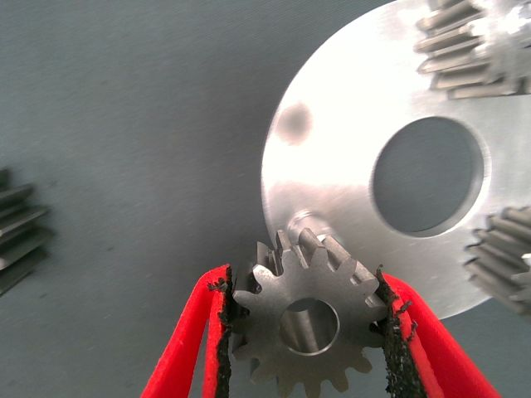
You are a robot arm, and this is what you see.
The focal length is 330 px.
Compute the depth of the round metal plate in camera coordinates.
approximately 0.131 metres

